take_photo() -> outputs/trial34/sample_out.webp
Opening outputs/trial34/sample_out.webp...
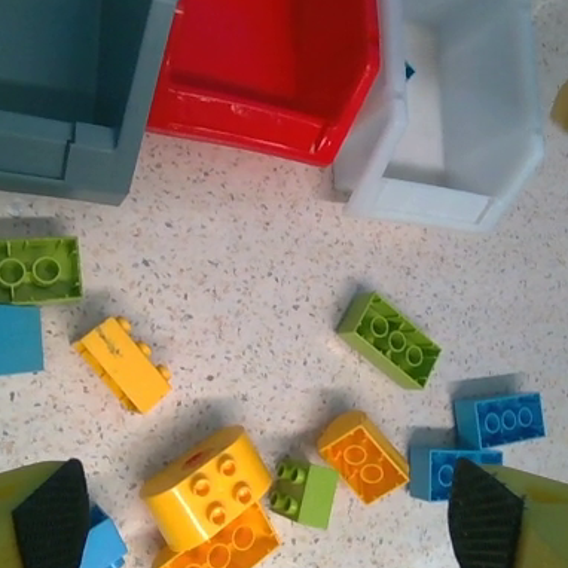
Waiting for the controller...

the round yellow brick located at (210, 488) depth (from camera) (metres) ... 0.277
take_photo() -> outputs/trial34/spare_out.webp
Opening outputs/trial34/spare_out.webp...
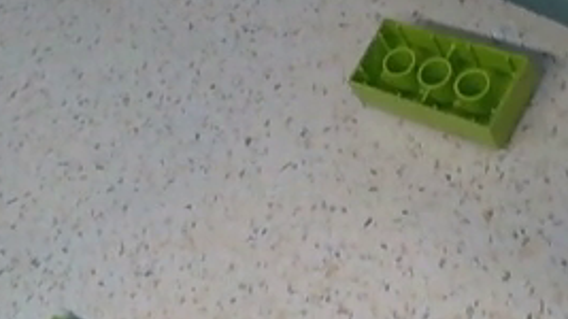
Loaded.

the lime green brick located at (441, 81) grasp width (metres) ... 0.038
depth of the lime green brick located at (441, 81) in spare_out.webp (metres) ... 0.334
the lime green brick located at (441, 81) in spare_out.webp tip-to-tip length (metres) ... 0.069
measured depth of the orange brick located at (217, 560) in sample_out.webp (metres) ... 0.298
